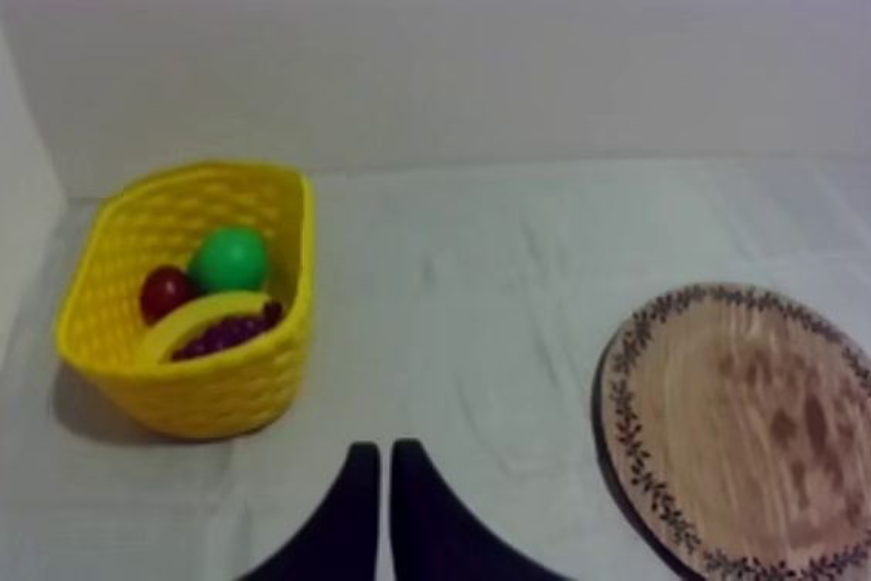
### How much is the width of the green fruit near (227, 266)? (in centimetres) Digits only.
6

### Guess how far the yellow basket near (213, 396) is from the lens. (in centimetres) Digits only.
36

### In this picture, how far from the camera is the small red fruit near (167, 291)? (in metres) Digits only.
0.47

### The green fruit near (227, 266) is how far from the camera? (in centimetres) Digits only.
47

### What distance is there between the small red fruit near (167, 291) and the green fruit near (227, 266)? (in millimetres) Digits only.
54

